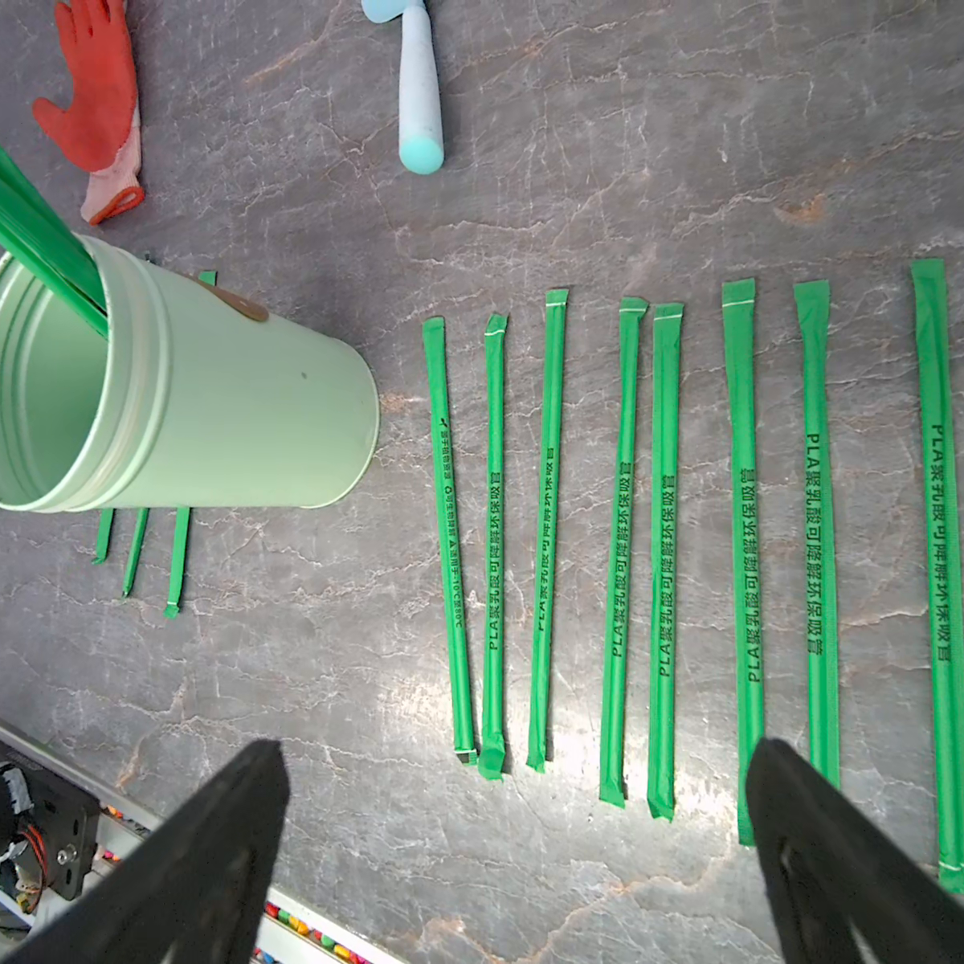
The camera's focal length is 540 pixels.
Input: How far past the fingertips, in the pointing direction, is the storage container at pixel (238, 416)? Use a full sentence.
Output: Looking down the gripper's axis, the fingertips are behind the storage container at pixel (238, 416) by 16.5 cm.
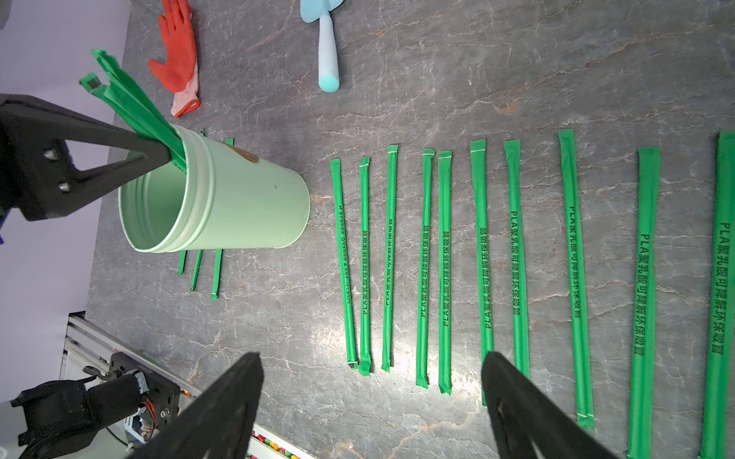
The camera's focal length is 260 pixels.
Input: How far past the fingertips, in the pointing direction, is the storage container at pixel (245, 199)? Use a full sentence.
Output: Looking down the gripper's axis, the fingertips are behind the storage container at pixel (245, 199) by 17.0 cm.
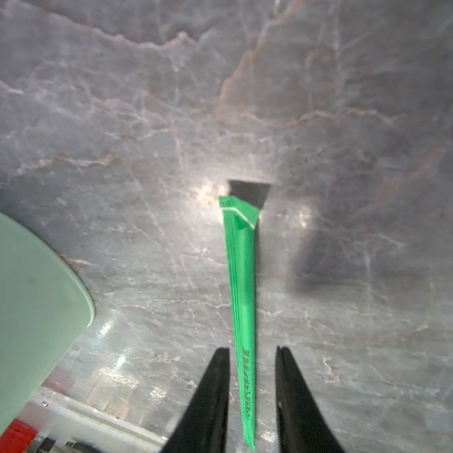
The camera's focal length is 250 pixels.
Input: How far past the fingertips, in the pointing direction, is the straw at pixel (239, 275)? Use a full sentence.
Output: Looking down the gripper's axis, the fingertips are behind the straw at pixel (239, 275) by 1.8 cm.
